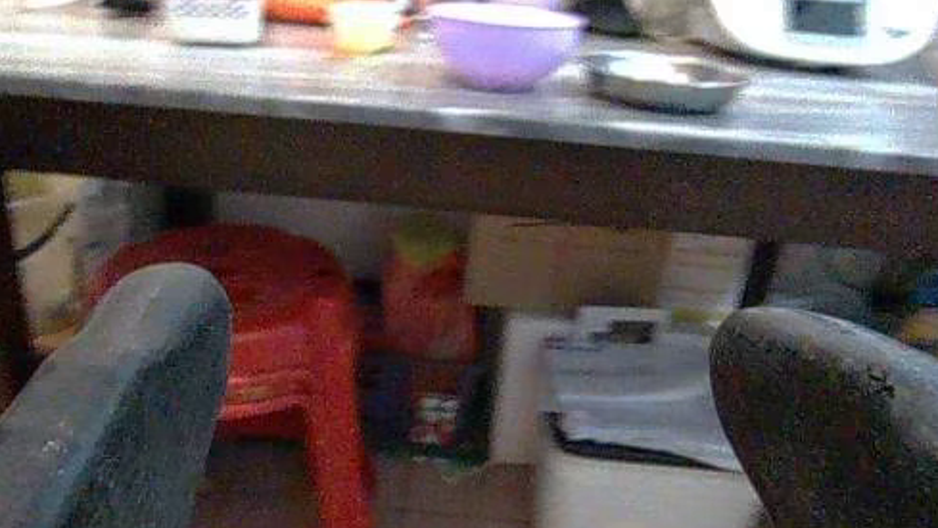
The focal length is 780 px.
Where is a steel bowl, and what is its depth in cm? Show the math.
Pixel: (641, 79)
Endpoints: (590, 74), (738, 90)
Size in pixels = √((738 - 590)² + (90 - 74)²) = 149 px
Real size ≈ 12.7 cm
Depth = focal length × real size / size in pixels = 780 × 12.7 / 149 = 66.5 cm
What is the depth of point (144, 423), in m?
0.073
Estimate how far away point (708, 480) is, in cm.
104.2
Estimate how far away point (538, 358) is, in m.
1.217
